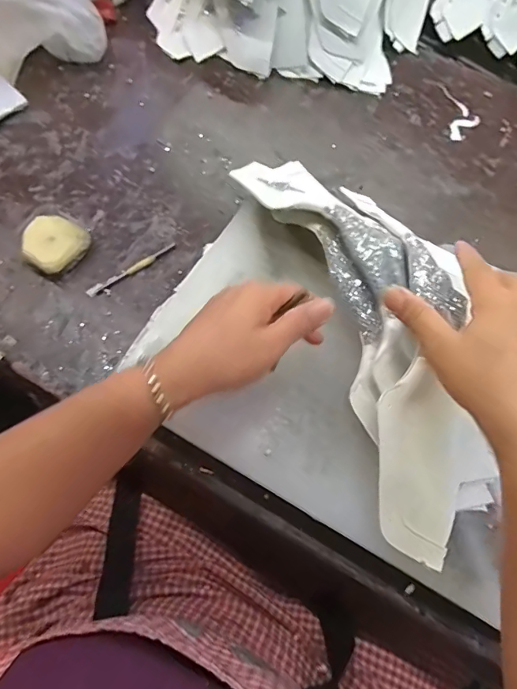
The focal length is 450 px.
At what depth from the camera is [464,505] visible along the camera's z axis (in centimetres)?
35.3

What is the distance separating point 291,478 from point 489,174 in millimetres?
461

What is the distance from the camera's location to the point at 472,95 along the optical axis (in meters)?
0.621

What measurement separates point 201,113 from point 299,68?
15.4 centimetres

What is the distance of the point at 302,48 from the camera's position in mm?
602

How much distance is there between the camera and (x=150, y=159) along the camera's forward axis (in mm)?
548

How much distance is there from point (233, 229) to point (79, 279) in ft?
0.570

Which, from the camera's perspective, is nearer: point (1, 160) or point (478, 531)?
point (478, 531)

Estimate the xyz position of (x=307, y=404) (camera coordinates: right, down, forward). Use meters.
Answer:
(0.042, 0.051, 0.383)

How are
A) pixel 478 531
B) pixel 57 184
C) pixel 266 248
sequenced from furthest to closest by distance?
1. pixel 57 184
2. pixel 266 248
3. pixel 478 531

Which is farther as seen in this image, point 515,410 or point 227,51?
point 227,51

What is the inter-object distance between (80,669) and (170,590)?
0.740 feet

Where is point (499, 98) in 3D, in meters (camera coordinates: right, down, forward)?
(0.336, -0.342, 0.622)

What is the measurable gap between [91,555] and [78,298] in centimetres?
27.6

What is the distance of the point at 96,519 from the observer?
1.648 feet

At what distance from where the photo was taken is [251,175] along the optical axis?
466 mm

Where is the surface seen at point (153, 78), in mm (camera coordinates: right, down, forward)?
(-142, -359, 604)

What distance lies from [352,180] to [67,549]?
1.813 feet

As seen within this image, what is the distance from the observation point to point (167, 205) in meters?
0.521

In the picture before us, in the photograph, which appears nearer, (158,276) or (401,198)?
(158,276)

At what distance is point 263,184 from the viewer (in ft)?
1.462

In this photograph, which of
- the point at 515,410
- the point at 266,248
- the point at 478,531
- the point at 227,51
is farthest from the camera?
the point at 227,51

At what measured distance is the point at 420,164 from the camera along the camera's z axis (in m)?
0.569
